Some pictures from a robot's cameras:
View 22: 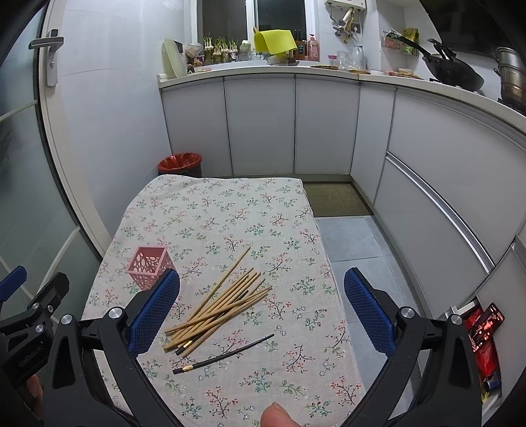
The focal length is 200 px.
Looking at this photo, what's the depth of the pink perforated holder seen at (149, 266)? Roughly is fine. roughly 40 centimeters
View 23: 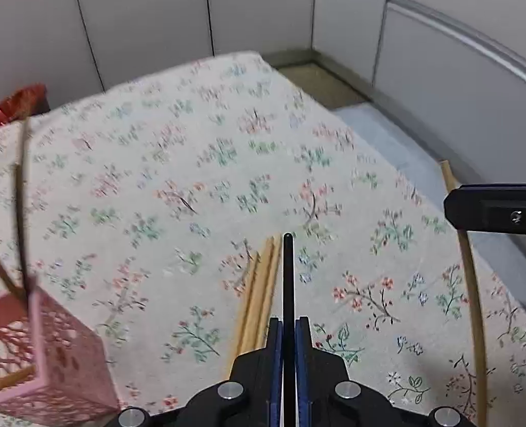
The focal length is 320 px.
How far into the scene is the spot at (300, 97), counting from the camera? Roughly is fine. roughly 44 centimeters
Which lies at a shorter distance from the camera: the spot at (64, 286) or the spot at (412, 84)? the spot at (64, 286)
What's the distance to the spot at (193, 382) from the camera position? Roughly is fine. roughly 21 centimeters
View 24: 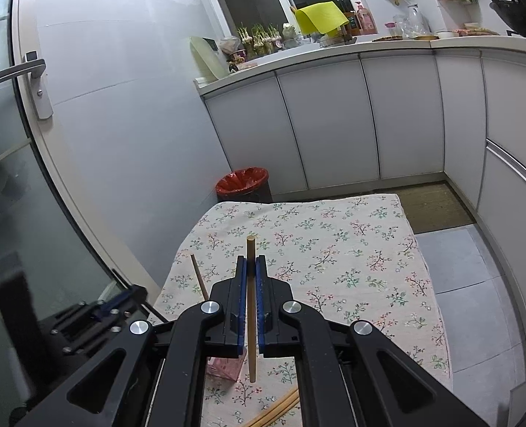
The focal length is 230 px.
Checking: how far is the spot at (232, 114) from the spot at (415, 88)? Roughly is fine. roughly 93 centimeters
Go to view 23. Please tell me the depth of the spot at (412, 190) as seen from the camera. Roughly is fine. roughly 32 centimeters
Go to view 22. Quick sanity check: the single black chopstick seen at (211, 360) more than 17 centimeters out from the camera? yes
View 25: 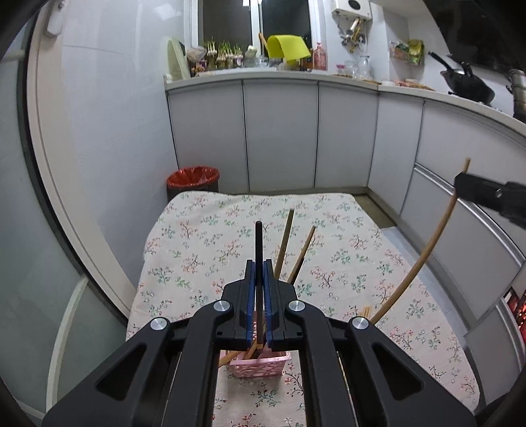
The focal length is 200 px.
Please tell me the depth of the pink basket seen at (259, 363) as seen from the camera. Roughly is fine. roughly 17 centimeters
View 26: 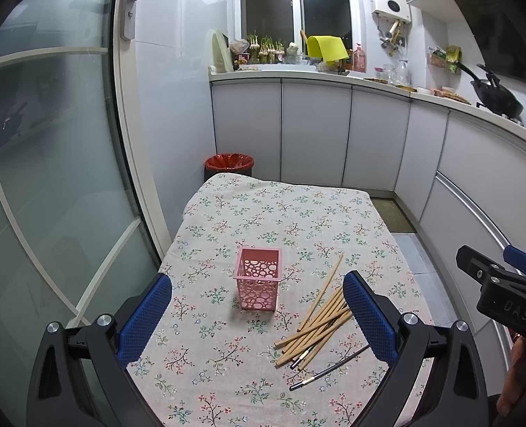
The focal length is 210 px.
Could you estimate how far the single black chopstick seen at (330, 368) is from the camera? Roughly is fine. roughly 27 centimeters
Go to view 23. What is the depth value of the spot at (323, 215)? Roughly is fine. roughly 30 centimeters
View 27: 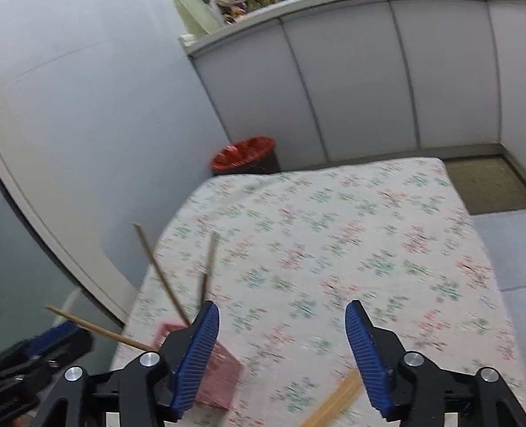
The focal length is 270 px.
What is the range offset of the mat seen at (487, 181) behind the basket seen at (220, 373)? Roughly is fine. roughly 52 centimeters
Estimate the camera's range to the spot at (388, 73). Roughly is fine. roughly 84 centimeters
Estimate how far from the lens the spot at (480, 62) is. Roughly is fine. roughly 66 centimeters
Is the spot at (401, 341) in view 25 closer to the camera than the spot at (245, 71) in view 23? yes
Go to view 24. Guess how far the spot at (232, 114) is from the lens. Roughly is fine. roughly 107 centimeters
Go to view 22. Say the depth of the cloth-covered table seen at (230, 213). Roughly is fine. roughly 61 centimeters
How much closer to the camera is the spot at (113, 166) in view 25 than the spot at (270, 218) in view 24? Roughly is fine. 20 centimeters
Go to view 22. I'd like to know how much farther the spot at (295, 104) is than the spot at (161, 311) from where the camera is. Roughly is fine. roughly 95 centimeters
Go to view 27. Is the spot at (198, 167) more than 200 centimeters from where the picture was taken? no
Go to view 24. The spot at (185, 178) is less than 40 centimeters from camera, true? no
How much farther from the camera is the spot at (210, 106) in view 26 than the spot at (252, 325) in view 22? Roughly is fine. 75 centimeters
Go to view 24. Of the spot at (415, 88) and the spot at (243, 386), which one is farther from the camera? the spot at (415, 88)
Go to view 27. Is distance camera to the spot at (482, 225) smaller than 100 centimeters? yes
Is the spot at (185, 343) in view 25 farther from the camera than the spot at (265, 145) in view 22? no
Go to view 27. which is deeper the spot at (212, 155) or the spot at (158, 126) the spot at (212, 155)
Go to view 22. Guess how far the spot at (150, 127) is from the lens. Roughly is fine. roughly 92 centimeters
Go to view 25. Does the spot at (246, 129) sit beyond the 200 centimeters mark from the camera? no
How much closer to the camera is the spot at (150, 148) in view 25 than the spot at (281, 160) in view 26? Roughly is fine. 54 centimeters
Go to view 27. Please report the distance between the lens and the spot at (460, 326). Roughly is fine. roughly 24 centimeters
